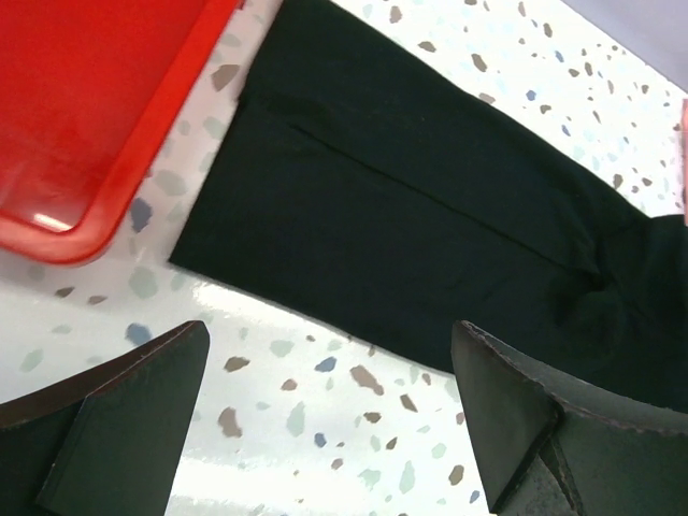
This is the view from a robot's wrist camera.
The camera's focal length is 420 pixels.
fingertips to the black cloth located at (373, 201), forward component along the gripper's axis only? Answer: 17.0cm.
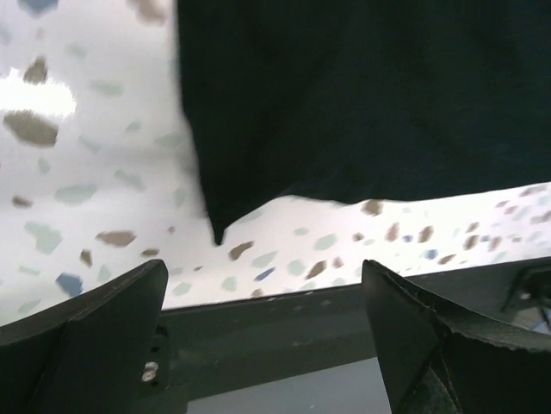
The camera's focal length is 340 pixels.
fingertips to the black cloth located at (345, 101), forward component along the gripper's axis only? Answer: 10.6cm.
